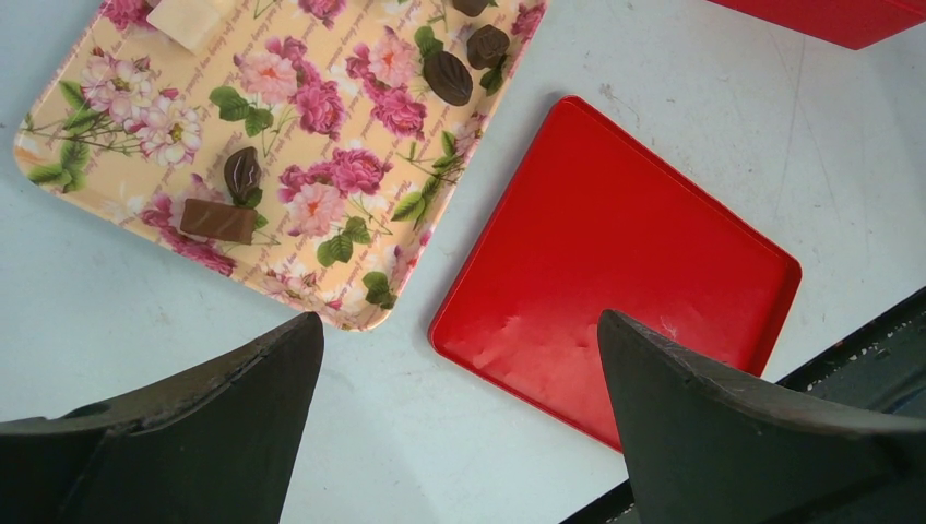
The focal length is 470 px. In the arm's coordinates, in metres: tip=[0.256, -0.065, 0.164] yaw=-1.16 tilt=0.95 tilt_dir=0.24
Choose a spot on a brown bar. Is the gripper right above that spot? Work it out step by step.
Brown bar: pixel (216, 221)
Spot straight below the gripper: (403, 301)
Error right in the image ≈ -0.107 m
Error up in the image ≈ 0.047 m
Image right, in the arm's axes = (cos(yaw), sin(yaw)) = (cos(-1.16), sin(-1.16)) = (0.399, -0.917)
Image up, in the arm's axes = (-sin(yaw), cos(yaw)) = (0.917, 0.399)
Move = error right × image right + error up × image up = -0.107 × (0.399, -0.917) + 0.047 × (0.917, 0.399) = (0.000, 0.117) m
Target = tip + move = (0.256, -0.065) + (0.000, 0.117) = (0.256, 0.052) m
Distance to move = √(0.000² + 0.117²) = 0.117 m
Lined up (within 0.02 m)? 0.117 ≥ 0.02, so no
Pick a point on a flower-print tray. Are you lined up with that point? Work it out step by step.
Flower-print tray: pixel (304, 87)
Spot straight below the gripper: (403, 301)
Error right in the image ≈ -0.062 m
Error up in the image ≈ 0.132 m
Image right, in the arm's axes = (cos(yaw), sin(yaw)) = (cos(-1.16), sin(-1.16)) = (0.399, -0.917)
Image up, in the arm's axes = (-sin(yaw), cos(yaw)) = (0.917, 0.399)
Move = error right × image right + error up × image up = -0.062 × (0.399, -0.917) + 0.132 × (0.917, 0.399) = (0.096, 0.110) m
Target = tip + move = (0.256, -0.065) + (0.096, 0.110) = (0.352, 0.045) m
Distance to move = √(0.096² + 0.110²) = 0.146 m
Lined up (within 0.02 m)? 0.146 ≥ 0.02, so no
